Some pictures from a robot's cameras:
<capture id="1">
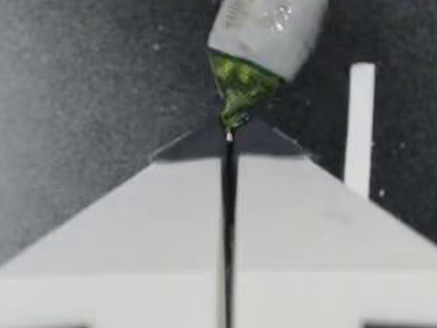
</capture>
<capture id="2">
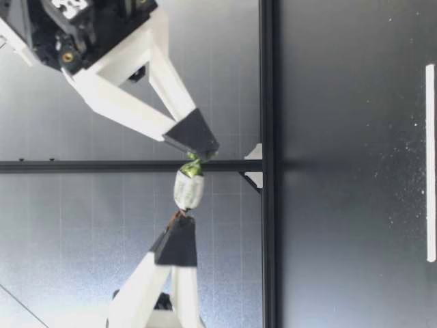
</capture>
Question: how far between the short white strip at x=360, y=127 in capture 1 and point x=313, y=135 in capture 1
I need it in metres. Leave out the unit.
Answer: 0.019

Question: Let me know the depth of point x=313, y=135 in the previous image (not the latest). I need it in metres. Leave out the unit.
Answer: 0.352

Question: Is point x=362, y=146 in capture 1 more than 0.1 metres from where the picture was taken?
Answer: Yes.

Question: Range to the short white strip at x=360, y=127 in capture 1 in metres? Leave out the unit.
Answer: 0.353

